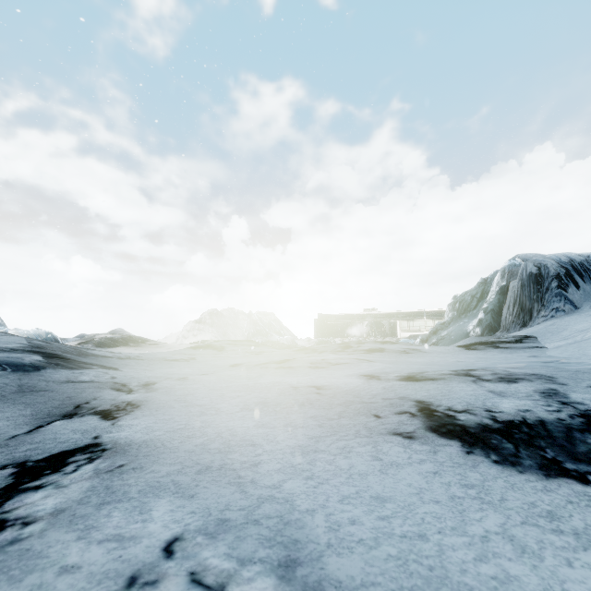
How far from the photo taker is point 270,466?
1.13 meters

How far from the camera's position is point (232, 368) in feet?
15.1

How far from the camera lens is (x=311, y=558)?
2.23ft

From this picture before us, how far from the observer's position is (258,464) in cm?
116

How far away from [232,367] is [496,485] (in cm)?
448

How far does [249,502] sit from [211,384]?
7.08 ft

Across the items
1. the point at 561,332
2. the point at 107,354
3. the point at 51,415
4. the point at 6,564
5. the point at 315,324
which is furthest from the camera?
the point at 315,324

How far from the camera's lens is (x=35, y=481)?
43.3 inches

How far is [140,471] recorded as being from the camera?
1108 millimetres

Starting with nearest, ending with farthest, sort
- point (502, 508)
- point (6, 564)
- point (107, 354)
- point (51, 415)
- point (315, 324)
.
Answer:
1. point (6, 564)
2. point (502, 508)
3. point (51, 415)
4. point (107, 354)
5. point (315, 324)

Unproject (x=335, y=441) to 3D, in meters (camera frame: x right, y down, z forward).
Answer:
(0.18, 0.66, 1.34)

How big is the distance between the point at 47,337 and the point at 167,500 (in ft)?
58.3

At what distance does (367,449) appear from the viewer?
1224mm

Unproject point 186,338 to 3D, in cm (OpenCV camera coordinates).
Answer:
(-1289, 506, 3481)

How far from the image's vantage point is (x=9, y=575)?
0.64 m

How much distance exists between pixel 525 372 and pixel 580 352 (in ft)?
9.24

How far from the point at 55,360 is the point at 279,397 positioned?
3.04 metres

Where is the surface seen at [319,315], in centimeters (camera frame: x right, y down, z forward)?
(439, 370, 5506)

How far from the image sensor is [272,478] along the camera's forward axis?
1040 millimetres

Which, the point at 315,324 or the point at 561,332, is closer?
the point at 561,332

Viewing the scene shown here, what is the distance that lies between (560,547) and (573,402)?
1367 millimetres

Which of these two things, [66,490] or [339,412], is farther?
[339,412]
